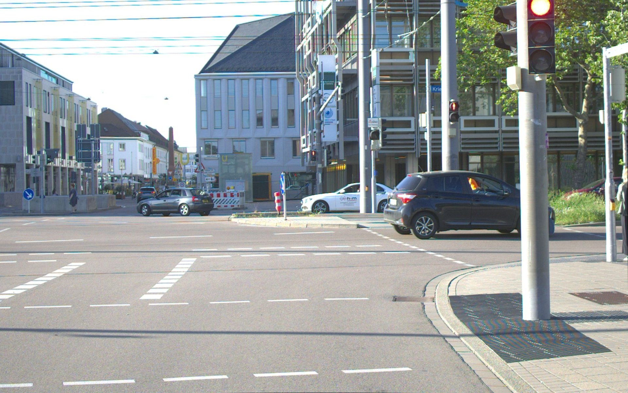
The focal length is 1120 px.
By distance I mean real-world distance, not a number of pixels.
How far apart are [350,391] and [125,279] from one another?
29.6 feet

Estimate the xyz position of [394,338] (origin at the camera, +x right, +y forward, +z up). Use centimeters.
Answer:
(77, 1044, -135)

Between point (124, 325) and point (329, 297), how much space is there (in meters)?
3.25

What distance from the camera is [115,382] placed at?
830 cm

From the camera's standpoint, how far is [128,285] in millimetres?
15423

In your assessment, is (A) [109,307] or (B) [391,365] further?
(A) [109,307]

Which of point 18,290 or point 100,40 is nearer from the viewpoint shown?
point 18,290

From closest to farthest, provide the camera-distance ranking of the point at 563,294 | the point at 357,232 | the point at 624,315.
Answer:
the point at 624,315 < the point at 563,294 < the point at 357,232

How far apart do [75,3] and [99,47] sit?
3199 millimetres

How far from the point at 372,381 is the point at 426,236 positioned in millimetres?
17339

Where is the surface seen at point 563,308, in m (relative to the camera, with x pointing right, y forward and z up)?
(2.81, 12.50, -1.28)

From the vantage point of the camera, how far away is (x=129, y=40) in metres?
33.8

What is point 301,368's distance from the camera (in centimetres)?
879

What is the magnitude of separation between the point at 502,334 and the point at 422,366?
2009 millimetres

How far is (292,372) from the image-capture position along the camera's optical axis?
28.5ft

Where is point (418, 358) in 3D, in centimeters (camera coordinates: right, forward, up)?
(88, 929, -137)

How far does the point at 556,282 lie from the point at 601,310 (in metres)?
3.01

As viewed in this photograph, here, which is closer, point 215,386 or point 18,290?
point 215,386

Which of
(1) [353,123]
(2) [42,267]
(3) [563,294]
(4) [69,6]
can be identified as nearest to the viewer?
(3) [563,294]

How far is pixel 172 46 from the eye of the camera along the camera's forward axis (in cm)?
3687

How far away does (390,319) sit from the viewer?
11.8 metres

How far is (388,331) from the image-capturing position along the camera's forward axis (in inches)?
431

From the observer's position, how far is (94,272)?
17603mm
